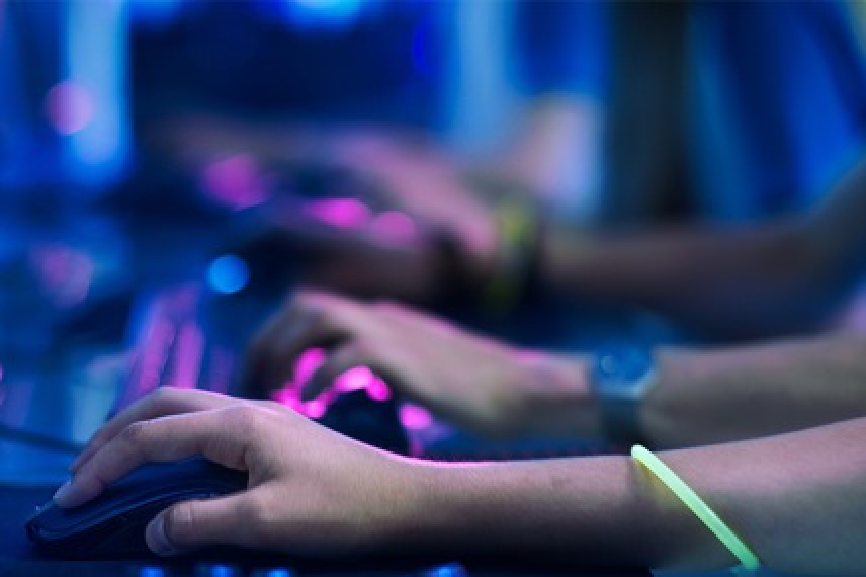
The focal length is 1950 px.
Compute the depth of the computer mouse @ <128, 509> in camera coordinates.
87.1 centimetres
the wristwatch @ <622, 387>, width
3.6 centimetres
length the neon green bracelet @ <697, 507> please
7.7 centimetres
How long is the wristwatch @ <622, 387> physically?
5.9 centimetres
